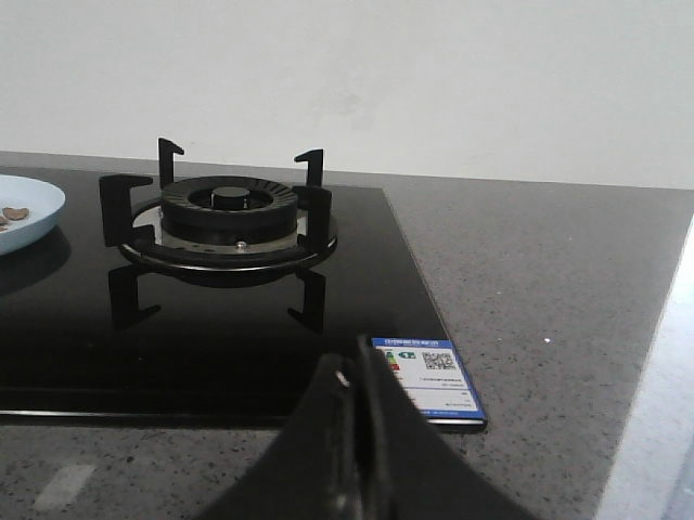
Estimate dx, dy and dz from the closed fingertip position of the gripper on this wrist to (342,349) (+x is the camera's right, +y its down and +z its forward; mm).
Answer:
(-4, 23, 172)

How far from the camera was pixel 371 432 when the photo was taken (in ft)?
0.272

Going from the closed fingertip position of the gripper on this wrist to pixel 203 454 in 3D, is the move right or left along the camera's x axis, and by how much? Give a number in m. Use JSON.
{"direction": "left", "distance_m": 0.060}

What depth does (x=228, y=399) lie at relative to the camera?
0.802ft

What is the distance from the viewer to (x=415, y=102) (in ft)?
2.273

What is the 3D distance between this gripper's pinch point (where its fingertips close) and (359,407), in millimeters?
22

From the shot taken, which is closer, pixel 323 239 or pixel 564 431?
pixel 564 431

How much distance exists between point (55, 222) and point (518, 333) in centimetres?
35.3

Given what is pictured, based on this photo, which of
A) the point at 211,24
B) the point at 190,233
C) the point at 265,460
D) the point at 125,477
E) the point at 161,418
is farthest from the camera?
the point at 211,24

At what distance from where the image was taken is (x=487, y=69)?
681 mm

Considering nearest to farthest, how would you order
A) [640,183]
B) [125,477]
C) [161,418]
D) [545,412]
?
1. [125,477]
2. [161,418]
3. [545,412]
4. [640,183]

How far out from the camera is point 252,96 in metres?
0.681

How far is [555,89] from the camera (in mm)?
694

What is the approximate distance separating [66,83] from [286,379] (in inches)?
22.70

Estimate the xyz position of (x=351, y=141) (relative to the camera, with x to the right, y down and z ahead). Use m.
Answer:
(0.011, -0.141, 0.709)

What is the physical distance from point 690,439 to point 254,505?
26.7cm

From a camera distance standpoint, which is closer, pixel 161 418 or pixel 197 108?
pixel 161 418

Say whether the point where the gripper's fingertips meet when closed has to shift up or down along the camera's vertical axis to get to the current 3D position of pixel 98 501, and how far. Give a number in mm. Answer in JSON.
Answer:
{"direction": "down", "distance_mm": 59}

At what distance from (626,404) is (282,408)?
178mm

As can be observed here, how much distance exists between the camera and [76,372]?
0.256 meters

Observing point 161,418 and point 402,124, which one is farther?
point 402,124

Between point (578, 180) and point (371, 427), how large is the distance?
2.444ft

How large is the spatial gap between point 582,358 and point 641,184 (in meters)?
0.538

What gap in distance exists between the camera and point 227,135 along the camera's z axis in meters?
0.700

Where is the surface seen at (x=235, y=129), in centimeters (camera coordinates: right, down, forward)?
(-14.0, -15.4, 69.6)

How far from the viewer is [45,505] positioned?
19.1 cm

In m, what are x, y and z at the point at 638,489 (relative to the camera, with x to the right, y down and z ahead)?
(0.121, 0.099, 0.221)
